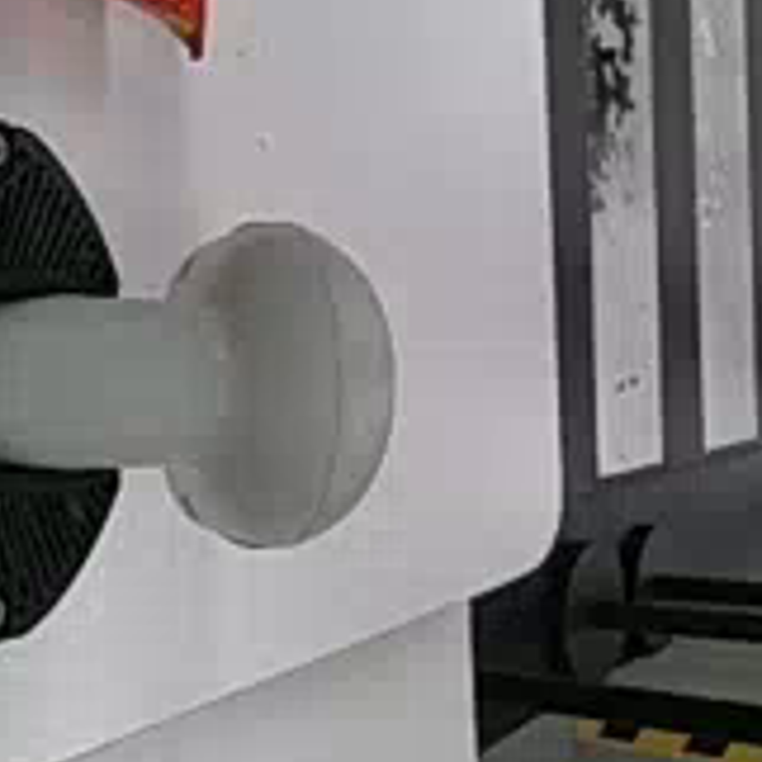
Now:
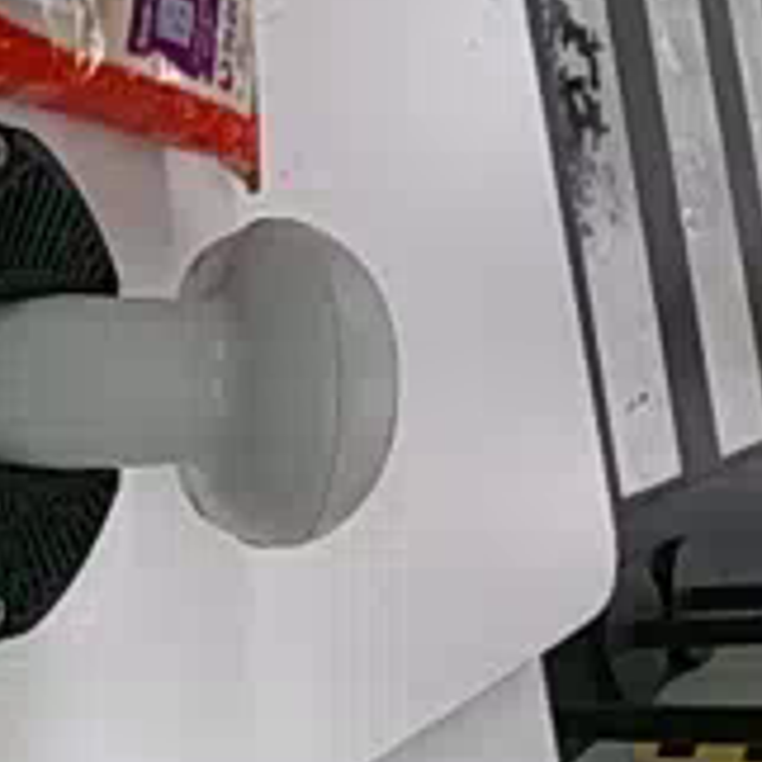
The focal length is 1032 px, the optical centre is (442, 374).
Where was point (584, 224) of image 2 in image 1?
[597, 198]
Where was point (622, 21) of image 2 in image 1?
[663, 0]
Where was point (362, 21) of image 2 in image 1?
out of view
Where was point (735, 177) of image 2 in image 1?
[757, 173]
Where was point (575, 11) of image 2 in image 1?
out of view
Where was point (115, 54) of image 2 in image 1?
out of view
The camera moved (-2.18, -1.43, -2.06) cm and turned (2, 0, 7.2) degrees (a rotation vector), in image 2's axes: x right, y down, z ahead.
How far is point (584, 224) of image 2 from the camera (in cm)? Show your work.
In image 1: (597, 198)
Lens distortion: small
Corrected for the turn = (597, 198) rotated by (-2, 0, -7.2) degrees = (575, 217)
Disparity in x = 575 - 584 = -9 px, too small to triangulate
Depth ≈ 243.0 cm
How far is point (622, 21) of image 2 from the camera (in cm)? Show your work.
In image 1: (663, 0)
Lens distortion: small
Corrected for the turn = (663, 0) rotated by (-2, 0, -7.2) degrees = (615, 16)
Disparity in x = 615 - 622 = -7 px, too small to triangulate
Depth ≈ 285.7 cm
